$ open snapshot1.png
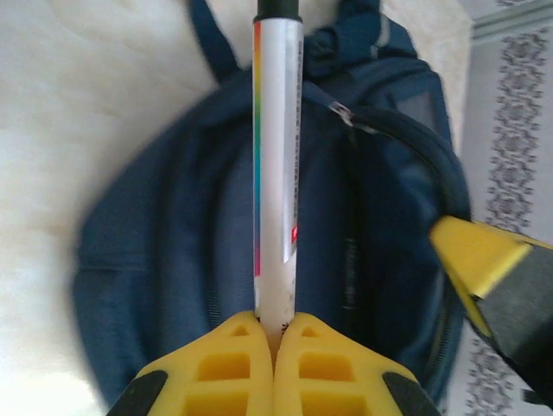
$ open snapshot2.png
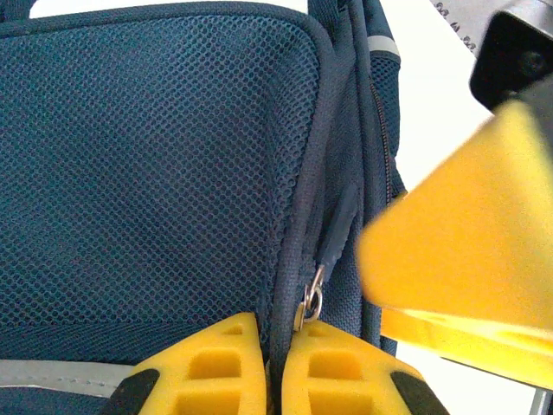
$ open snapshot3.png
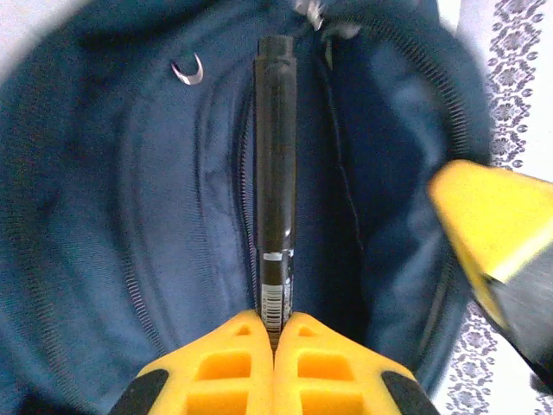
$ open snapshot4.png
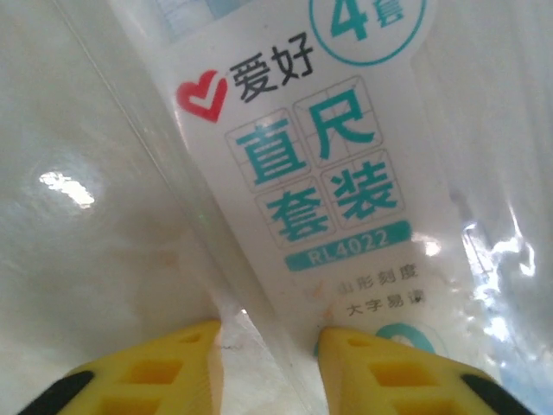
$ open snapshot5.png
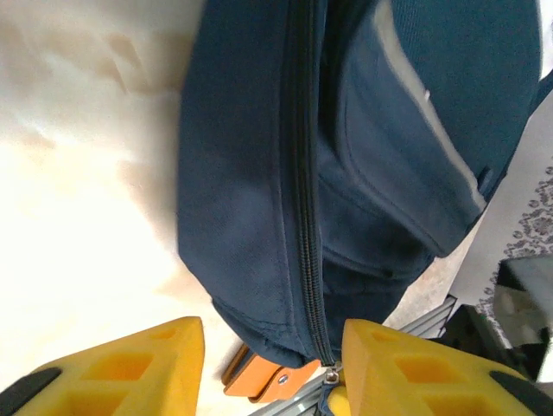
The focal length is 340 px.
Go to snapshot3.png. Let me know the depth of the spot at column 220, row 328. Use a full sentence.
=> The spot at column 220, row 328 is at a depth of 0.08 metres.
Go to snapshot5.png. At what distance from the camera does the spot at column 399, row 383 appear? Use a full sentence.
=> The distance from the camera to the spot at column 399, row 383 is 0.06 metres.
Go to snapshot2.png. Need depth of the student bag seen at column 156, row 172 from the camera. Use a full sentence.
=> The student bag seen at column 156, row 172 is at a depth of 0.12 metres.
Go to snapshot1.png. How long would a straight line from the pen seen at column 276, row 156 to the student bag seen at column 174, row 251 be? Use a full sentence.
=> A string stretched from the pen seen at column 276, row 156 to the student bag seen at column 174, row 251 would measure 0.12 metres.
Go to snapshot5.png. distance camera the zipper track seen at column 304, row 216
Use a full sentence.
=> The camera's distance to the zipper track seen at column 304, row 216 comes out to 0.11 metres.
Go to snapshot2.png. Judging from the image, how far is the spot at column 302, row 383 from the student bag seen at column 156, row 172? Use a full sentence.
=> As the crow flies, the spot at column 302, row 383 to the student bag seen at column 156, row 172 is 0.09 metres.
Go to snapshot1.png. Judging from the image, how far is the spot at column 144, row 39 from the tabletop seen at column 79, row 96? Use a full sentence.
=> Going straight from the spot at column 144, row 39 to the tabletop seen at column 79, row 96 covers 0.06 metres.
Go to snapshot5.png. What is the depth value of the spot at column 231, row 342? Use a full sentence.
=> The camera sees the spot at column 231, row 342 at a depth of 0.25 metres.
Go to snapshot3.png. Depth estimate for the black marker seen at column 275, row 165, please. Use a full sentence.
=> The camera is separated from the black marker seen at column 275, row 165 by 0.07 metres.
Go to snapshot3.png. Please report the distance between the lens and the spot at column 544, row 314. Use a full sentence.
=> The camera depth at the spot at column 544, row 314 is 0.11 metres.
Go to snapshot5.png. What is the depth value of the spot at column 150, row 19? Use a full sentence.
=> The camera depth at the spot at column 150, row 19 is 0.13 metres.
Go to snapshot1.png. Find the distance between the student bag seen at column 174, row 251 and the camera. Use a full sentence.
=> From the look of it, the student bag seen at column 174, row 251 is 0.18 metres from the camera.
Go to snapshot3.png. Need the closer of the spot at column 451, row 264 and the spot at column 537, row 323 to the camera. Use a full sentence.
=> Of the two, the spot at column 451, row 264 and the spot at column 537, row 323, the one nearest the camera is the spot at column 537, row 323.
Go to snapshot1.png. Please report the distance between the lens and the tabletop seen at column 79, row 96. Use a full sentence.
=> From the lens, the tabletop seen at column 79, row 96 is about 0.19 metres away.
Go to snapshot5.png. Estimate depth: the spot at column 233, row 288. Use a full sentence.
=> The camera's distance to the spot at column 233, row 288 comes out to 0.14 metres.
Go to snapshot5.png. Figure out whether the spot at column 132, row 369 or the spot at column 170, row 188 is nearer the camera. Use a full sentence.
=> Comparing the spot at column 170, row 188 and the spot at column 132, row 369, the smaller distance from the camera belongs to the spot at column 132, row 369.
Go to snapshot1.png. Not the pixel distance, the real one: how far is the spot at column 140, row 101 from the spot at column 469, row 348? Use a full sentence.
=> The spot at column 140, row 101 and the spot at column 469, row 348 are 0.74 metres apart.
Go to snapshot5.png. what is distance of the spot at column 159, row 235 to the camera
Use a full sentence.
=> Along the camera's viewing axis, the spot at column 159, row 235 is 0.17 metres out.
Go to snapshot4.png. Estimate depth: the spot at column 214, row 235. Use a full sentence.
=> The spot at column 214, row 235 is at a depth of 0.08 metres.
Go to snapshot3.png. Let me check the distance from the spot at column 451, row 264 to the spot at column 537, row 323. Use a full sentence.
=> The spot at column 451, row 264 and the spot at column 537, row 323 are 0.03 metres apart.
